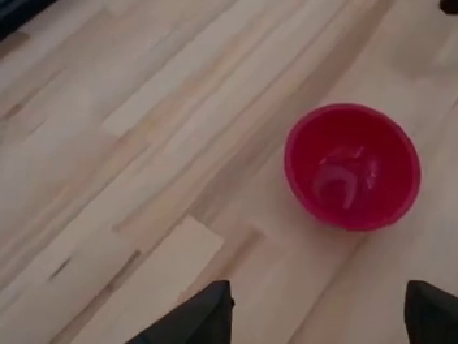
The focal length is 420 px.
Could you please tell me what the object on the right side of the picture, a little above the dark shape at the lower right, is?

A bowl

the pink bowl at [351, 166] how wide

My estimate is 11.8 cm.

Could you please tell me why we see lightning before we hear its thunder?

Light travels through air much faster than sound does.

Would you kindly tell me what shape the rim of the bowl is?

The rim of the bowl is round.

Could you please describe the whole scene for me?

A glossy, deep pink-red bowl sits on a light wooden surface made of joined strips in varying tones. Dark shapes, probably the gripper's fingers, show along the bottom edge, and small dark areas appear in the upper corners. The bowl looks empty.

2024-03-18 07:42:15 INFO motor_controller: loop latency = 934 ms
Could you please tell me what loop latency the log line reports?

934 ms

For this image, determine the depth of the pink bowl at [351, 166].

Maybe 39.3 cm.

